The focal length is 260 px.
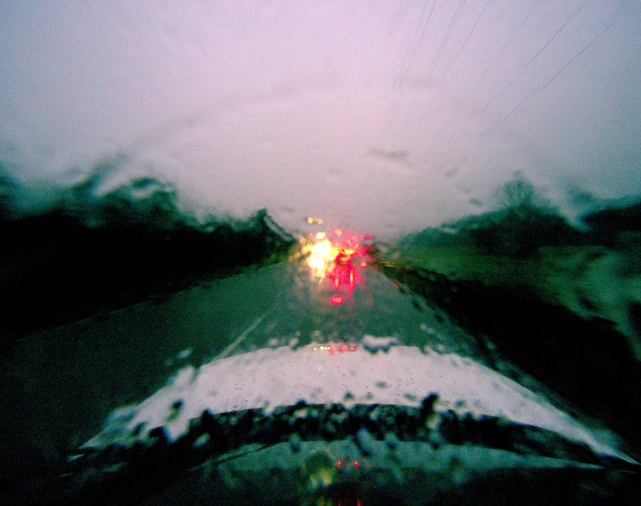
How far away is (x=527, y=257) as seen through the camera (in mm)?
4517

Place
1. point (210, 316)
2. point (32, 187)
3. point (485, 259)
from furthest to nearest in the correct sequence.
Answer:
point (32, 187) → point (210, 316) → point (485, 259)

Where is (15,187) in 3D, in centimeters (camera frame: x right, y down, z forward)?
(-997, -215, 914)

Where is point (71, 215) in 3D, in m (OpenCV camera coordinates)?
(-9.72, -1.46, 10.82)

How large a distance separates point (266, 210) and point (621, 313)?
121 ft

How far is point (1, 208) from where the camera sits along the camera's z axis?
8875mm

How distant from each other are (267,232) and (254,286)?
29.8 metres

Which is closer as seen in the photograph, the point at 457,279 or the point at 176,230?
the point at 457,279

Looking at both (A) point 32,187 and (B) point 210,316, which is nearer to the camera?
(B) point 210,316

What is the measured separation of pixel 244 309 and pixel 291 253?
105 ft

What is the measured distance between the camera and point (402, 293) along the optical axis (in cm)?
843

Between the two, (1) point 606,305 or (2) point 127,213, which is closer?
(1) point 606,305

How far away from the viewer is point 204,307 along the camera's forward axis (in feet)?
23.2

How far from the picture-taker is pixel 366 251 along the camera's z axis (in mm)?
44072

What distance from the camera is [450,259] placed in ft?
21.1

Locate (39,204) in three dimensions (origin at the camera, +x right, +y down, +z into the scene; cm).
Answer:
(-1003, -173, 994)

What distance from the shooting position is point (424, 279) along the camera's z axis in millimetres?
9348

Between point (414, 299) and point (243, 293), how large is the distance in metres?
5.38

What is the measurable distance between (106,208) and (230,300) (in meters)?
10.4

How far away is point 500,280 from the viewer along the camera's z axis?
5071mm

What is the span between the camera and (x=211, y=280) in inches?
502

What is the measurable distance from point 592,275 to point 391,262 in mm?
12492

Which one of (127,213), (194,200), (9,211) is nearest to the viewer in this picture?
(9,211)
